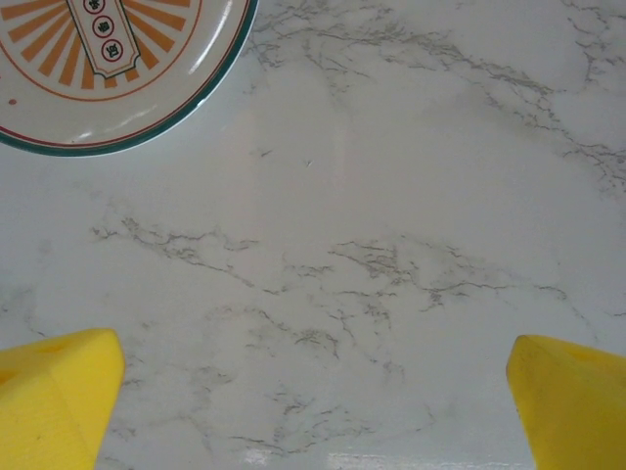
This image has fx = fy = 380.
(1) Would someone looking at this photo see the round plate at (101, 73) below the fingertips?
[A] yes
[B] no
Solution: B
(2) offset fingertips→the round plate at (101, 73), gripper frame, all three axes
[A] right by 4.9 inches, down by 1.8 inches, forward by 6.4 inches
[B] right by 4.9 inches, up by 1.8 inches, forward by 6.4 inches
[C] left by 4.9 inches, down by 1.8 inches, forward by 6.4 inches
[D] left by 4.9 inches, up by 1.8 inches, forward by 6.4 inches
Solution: D
